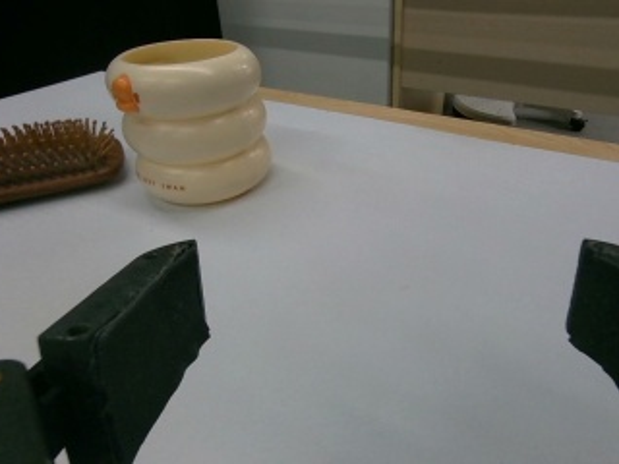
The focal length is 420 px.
The camera is separated from the point at (550, 70) by 1188 millimetres.
For the point at (107, 321) versus the point at (583, 391), closer to the camera is the point at (107, 321).
The point at (358, 248) lies at roughly 263 millimetres from the camera.
In camera coordinates, the point at (349, 97) has a depth of 1564 millimetres.
The camera depth at the point at (107, 49) is 1464 millimetres.
The distance between the camera and the point at (519, 439) comes out to 156 millimetres.
